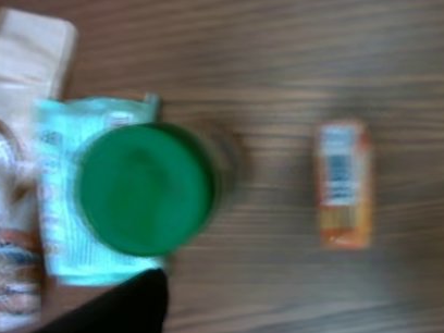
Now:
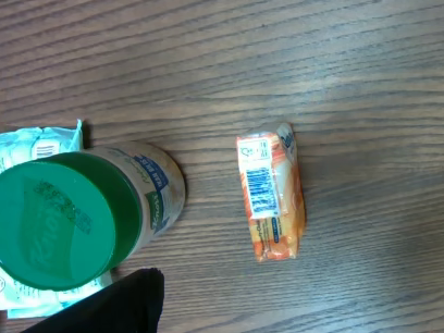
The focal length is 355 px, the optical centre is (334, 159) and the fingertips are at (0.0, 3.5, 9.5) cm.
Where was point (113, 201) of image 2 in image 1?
[204, 173]
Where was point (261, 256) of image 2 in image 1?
[329, 244]
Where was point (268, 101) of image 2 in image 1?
[339, 93]
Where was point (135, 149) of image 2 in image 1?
[209, 128]
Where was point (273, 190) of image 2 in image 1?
[353, 179]
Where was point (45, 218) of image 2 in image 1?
[137, 184]
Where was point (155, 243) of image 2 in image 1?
[214, 224]
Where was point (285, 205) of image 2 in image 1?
[362, 194]
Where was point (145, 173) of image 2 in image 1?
[222, 151]
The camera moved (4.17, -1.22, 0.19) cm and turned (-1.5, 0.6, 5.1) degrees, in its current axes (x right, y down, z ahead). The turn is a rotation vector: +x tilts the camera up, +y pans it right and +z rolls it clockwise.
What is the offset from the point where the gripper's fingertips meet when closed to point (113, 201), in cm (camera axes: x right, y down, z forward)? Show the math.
Same point in image 1: (204, 173)
Lens distortion: small
With the camera's turn undone = (204, 173) rotated by (1.5, -0.6, -5.1) degrees = (201, 175)
Parallax in x = 201 - 113 = 88 px
Pixels from centre = 201 - 334 = -133 px
Depth = (focal length * move right - pixels from centre * move ahead) / parallax = (355 * 4.17 - (-133) * 0.19) / 88 = (1480.35 - (-25.27)) / 88 = 1505.62 / 88 = 17.1 cm
Right of the camera = (x - centre x) * depth / focal length = (113 - 334) * 17.1 / 355 = -10.6 cm
Down from the camera = (y - centre y) * depth / focal length = (201 - 159) * 17.1 / 355 = 2.0 cm
Offset = (right, down, depth) - fingertips = (-10.6, 2.0, 17.1) - (0.0, 3.5, 9.5) = (-10.6, -1.5, 7.6) cm
Is that point where the fingertips would close? no
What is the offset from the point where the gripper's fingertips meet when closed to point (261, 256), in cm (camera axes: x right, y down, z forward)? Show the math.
Same point in image 1: (329, 244)
Lens distortion: small
With the camera's turn undone = (329, 244) rotated by (1.5, -0.6, -5.1) degrees = (332, 235)
Parallax in x = 332 - 261 = 71 px
Pixels from centre = 332 - 334 = -2 px
Depth = (focal length * move right - pixels from centre * move ahead) / parallax = (355 * 4.17 - (-2) * 0.19) / 71 = (1480.35 - (-0.38)) / 71 = 1480.73 / 71 = 20.9 cm
Right of the camera = (x - centre x) * depth / focal length = (261 - 334) * 20.9 / 355 = -4.3 cm
Down from the camera = (y - centre y) * depth / focal length = (256 - 159) * 20.9 / 355 = 5.7 cm
Offset = (right, down, depth) - fingertips = (-4.3, 5.7, 20.9) - (0.0, 3.5, 9.5) = (-4.3, 2.2, 11.4) cm
Is that point where the fingertips would close? no
